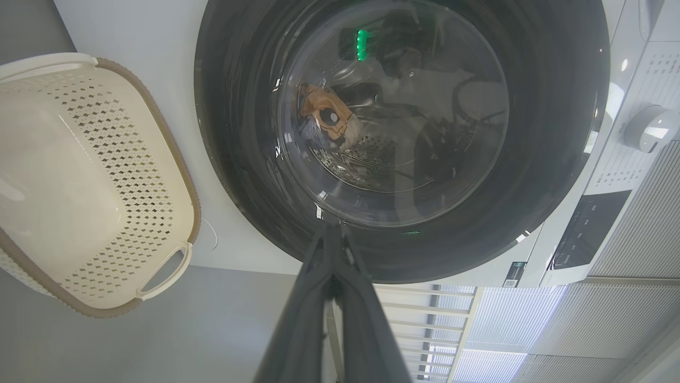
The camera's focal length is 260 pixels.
**Which of these two is further from the camera: the spot at (283, 34), the spot at (362, 177)?**
That would be the spot at (362, 177).

**What's the z-distance of the door at pixel (542, 175) from the camera in inches?**
11.4 inches.

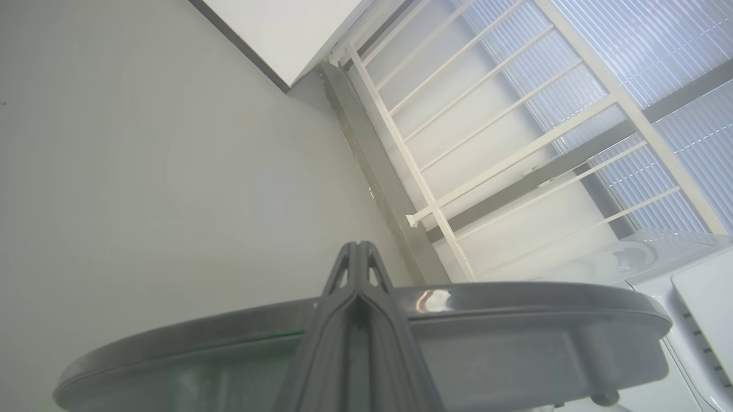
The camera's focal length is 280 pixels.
**Which of these two is further from the camera: the spot at (244, 128), the spot at (146, 322)?**
That would be the spot at (244, 128).

**What's the z-distance of the white railing at pixel (487, 143) from the camera in inches?**
40.1 inches.

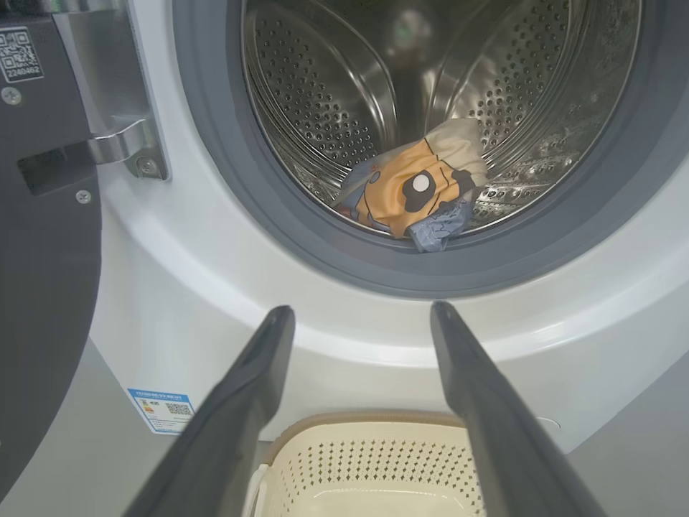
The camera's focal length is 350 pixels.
**Which of these two is further from the camera: the spot at (415, 479), the spot at (427, 277)?**
That would be the spot at (415, 479).

**What's the z-distance of the spot at (616, 379) from the camera in inches?**
12.9 inches.

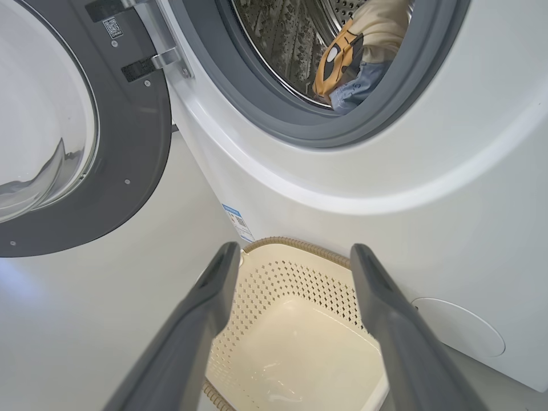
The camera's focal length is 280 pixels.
**Which of these two is further from the camera: the clothes at pixel (354, 63), the basket at pixel (298, 285)?**
That would be the basket.

**What's the z-distance of the machine at pixel (492, 200) from the camera in inches?**
7.2 inches.

